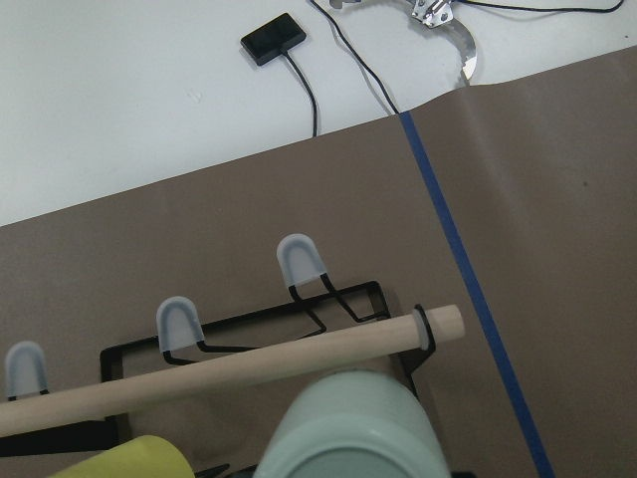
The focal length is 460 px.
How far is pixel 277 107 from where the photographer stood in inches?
21.76

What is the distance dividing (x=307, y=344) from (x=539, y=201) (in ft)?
0.94

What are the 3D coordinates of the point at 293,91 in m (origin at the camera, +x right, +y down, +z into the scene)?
(-0.031, -0.181, 0.559)

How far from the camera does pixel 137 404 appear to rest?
0.19 m

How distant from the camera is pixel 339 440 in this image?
130 millimetres

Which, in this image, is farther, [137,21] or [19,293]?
[137,21]

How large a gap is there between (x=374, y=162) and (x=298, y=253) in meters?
0.22

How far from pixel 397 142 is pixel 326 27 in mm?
256

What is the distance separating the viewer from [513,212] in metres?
0.39

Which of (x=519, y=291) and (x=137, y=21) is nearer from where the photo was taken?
(x=519, y=291)

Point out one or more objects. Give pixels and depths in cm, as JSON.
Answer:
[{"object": "wooden dowel", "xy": [230, 368], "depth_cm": 18.7}]

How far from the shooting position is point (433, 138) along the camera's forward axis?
0.42 metres

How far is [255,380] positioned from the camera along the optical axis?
187 mm

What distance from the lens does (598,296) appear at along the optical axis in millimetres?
358

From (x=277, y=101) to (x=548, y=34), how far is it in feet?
1.11

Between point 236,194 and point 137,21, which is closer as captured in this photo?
point 236,194

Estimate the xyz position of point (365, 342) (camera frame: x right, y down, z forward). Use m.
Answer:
(0.019, 0.040, 0.184)

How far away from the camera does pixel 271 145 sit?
1.751ft
